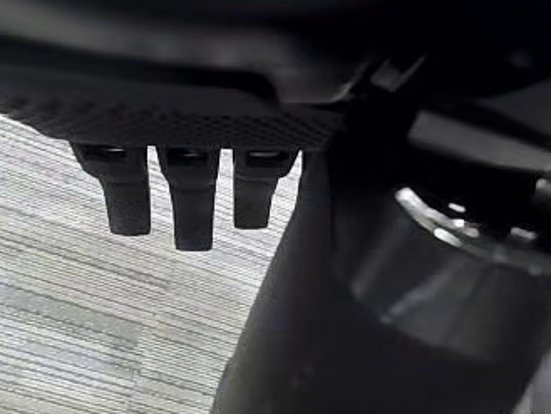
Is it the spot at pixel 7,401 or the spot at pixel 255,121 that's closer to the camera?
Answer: The spot at pixel 255,121 is nearer.
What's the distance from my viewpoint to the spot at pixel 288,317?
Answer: About 7.2 centimeters from the camera.
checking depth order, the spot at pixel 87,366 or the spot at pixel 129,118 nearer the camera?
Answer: The spot at pixel 129,118 sits closer.
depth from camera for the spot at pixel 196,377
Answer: Roughly 51.3 centimeters from the viewpoint.
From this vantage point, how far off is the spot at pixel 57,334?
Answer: The camera is 48.5 centimeters from the spot at pixel 57,334.
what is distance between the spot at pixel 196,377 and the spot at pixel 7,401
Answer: It comes to 17.9 centimeters.
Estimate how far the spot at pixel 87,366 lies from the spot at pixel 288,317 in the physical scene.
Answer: 47.5 centimeters or so.
